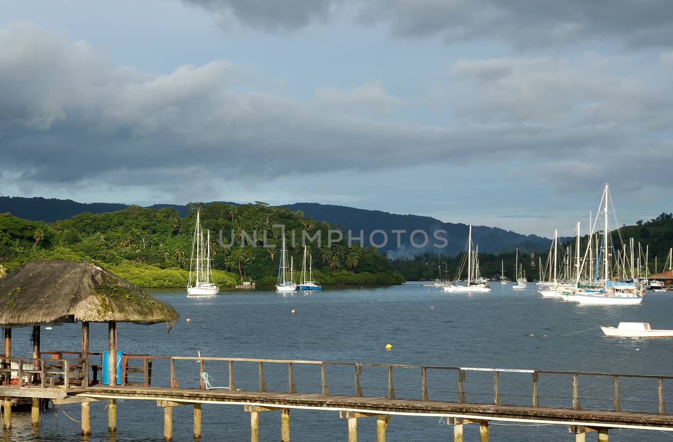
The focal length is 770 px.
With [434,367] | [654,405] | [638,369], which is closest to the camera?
[434,367]

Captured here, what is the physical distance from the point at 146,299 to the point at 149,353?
3025cm

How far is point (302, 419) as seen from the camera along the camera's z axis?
3136cm

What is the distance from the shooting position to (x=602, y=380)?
4243cm

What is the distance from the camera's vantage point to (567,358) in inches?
2159

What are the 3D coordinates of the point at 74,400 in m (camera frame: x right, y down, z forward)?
(-8.50, 5.83, 24.75)

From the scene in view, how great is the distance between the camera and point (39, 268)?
2689 centimetres

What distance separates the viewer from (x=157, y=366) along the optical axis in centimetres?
4629

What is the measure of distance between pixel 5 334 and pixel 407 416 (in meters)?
16.3

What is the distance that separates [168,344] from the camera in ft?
208

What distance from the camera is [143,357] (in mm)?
25637

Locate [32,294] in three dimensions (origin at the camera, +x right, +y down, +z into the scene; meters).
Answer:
(-10.18, 2.48, 25.61)

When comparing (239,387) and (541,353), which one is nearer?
(239,387)

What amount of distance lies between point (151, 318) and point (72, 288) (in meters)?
2.79

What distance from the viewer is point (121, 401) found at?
115 ft

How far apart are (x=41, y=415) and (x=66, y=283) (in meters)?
8.61

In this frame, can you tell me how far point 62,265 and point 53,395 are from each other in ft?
15.5

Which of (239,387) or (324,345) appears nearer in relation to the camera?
(239,387)

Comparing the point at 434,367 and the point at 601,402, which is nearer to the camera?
the point at 434,367

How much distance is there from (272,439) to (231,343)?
1501 inches

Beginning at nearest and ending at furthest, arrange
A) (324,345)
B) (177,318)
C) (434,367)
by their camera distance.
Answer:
(434,367)
(177,318)
(324,345)

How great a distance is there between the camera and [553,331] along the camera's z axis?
78.9 m

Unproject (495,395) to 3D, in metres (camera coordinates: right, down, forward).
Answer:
(4.45, 4.88, 21.44)
